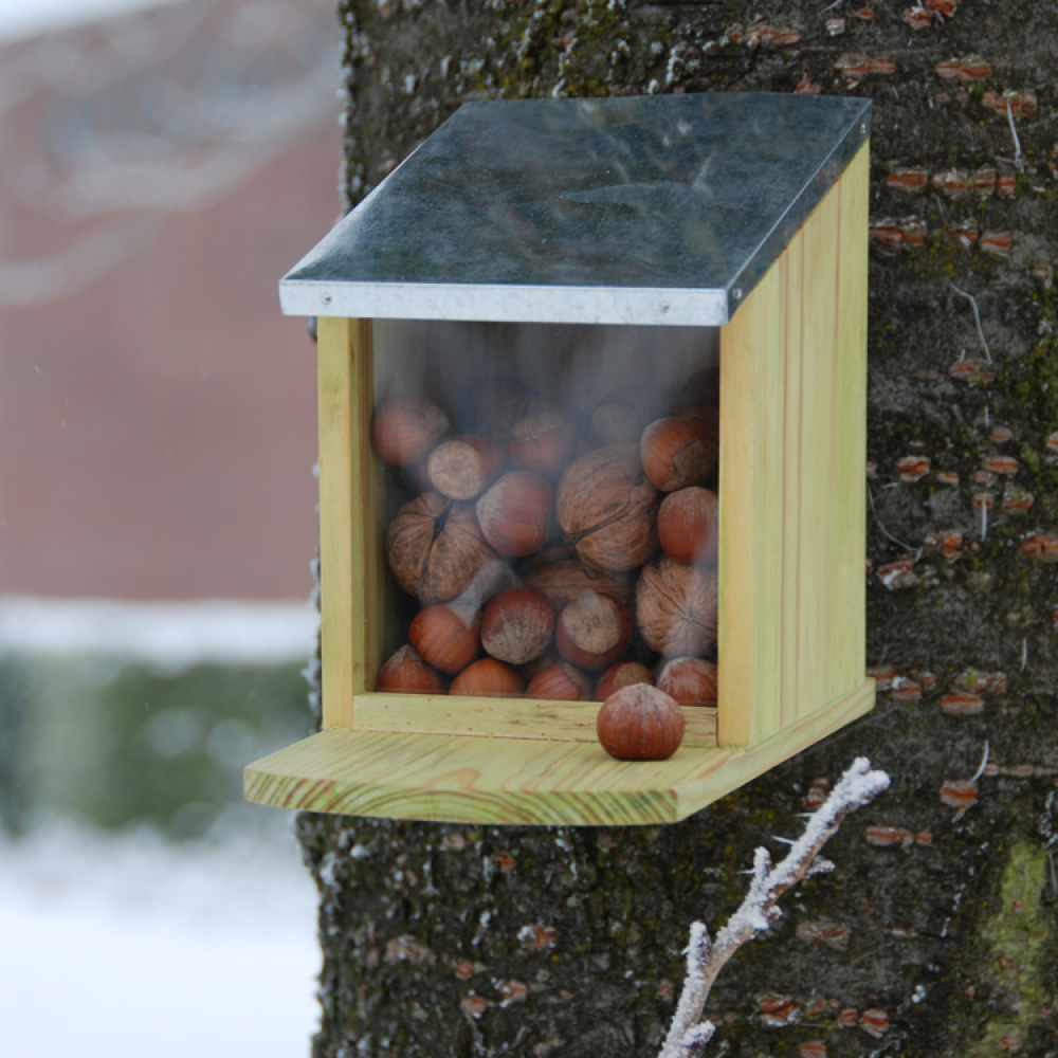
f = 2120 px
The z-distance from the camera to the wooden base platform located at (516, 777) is 56.4 centimetres.
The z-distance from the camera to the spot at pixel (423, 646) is 63.6 centimetres.
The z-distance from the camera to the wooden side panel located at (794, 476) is 62.0 centimetres.
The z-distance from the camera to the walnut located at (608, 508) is 63.1 centimetres.
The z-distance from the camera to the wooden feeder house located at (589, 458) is 63.5 centimetres.
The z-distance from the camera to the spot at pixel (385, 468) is 64.0 centimetres.
